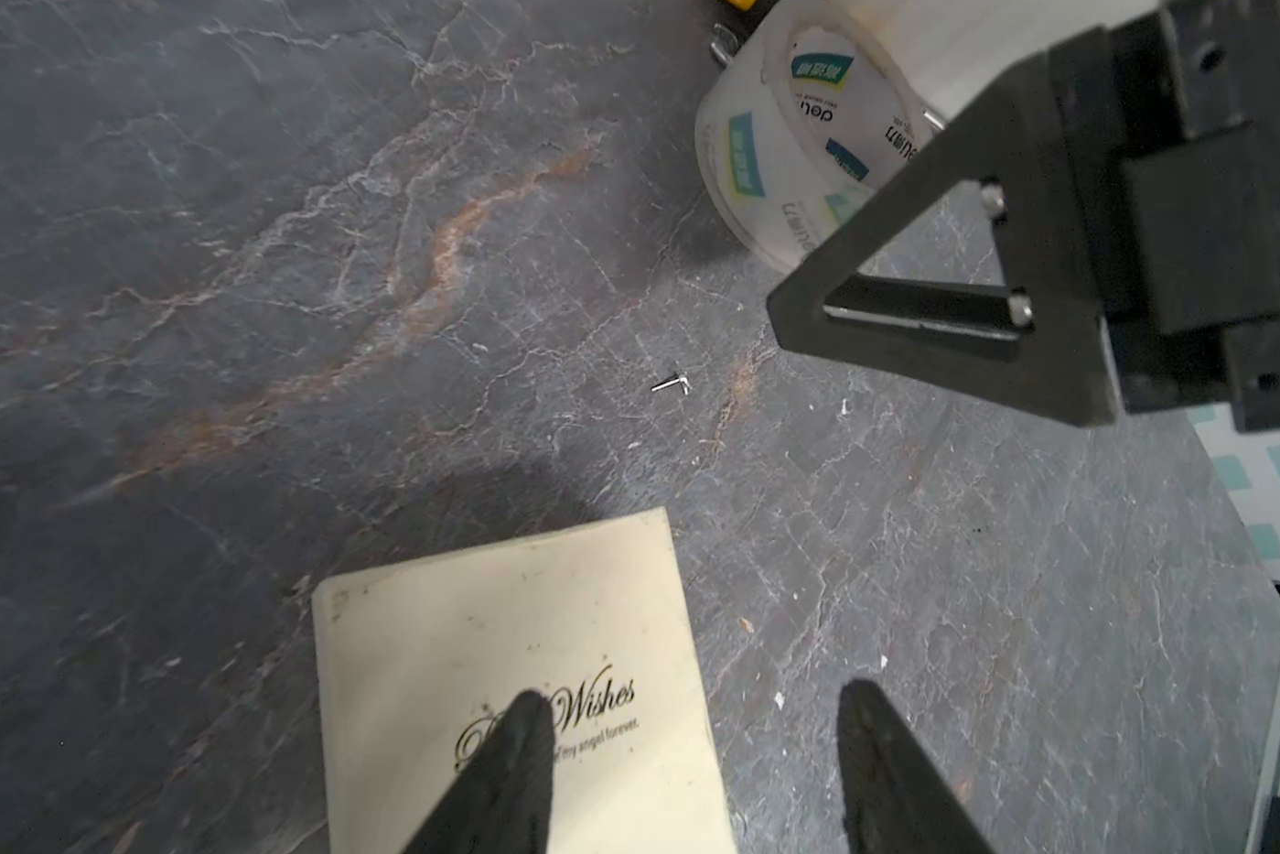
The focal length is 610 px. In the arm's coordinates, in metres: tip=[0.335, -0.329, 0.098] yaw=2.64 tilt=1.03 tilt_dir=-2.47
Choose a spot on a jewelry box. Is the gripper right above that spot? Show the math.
Jewelry box: at (510, 635)
Where the gripper would land: (571, 715)
Offset right in the picture ≈ -0.016 m
Offset up in the picture ≈ 0.014 m
Picture right, in the arm's axes = (cos(yaw), sin(yaw)) = (cos(2.64), sin(2.64)) = (-0.877, 0.481)
Picture up, in the arm's axes = (-sin(yaw), cos(yaw)) = (-0.481, -0.877)
Move = offset right × picture right + offset up × picture up = -0.016 × (-0.877, 0.481) + 0.014 × (-0.481, -0.877) = (0.007, -0.020) m
Goal = tip + move = (0.335, -0.329) + (0.007, -0.020) = (0.342, -0.349) m
Length of the move = √(0.007² + (-0.020)²) = 0.021 m
Lined up (within 0.02 m)? 0.021 ≥ 0.02, so no
